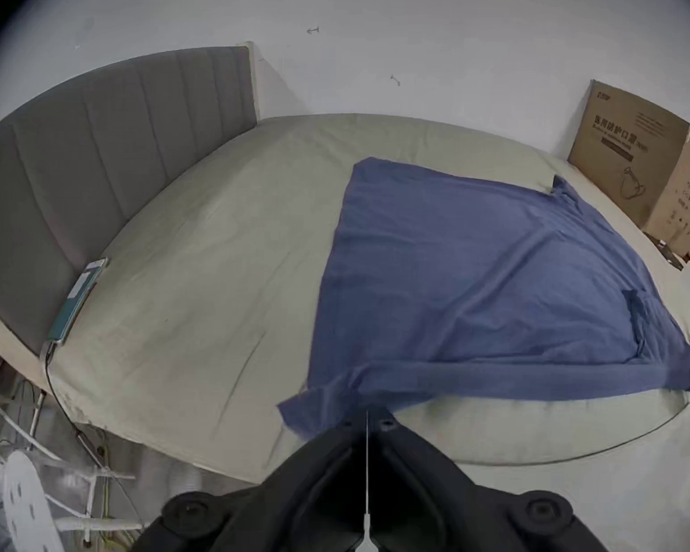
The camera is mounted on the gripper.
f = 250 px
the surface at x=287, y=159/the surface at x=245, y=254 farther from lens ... the surface at x=287, y=159
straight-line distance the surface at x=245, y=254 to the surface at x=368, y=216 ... 17.3 centimeters
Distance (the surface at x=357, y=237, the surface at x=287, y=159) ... 33.7 centimeters
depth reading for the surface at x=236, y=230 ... 34.4 centimeters
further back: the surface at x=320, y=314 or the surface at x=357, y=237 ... the surface at x=357, y=237
